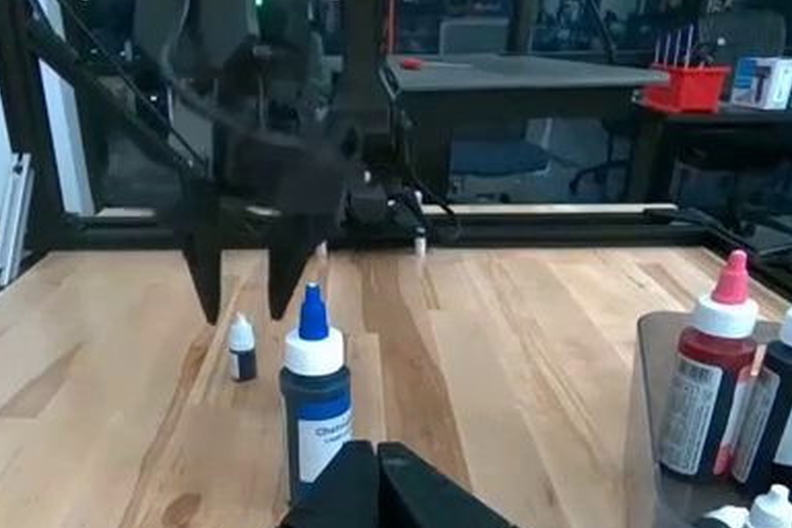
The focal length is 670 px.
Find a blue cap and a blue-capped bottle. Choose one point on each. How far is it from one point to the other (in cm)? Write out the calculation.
Blue cap: at (312, 331), depth ≈ 30.7 cm
Blue-capped bottle: at (316, 374), depth ≈ 30.8 cm
Gap across the image ≈ 2.0 cm
Depth gap = 30.8 − 30.7 = 0.1 cm
Straight-line distance = √(gap across the image² + depth gap²) = √(2.0² + 0.1²) = 2.0 cm
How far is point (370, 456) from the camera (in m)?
0.097
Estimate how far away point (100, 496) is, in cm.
36.3
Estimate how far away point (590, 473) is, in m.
0.372
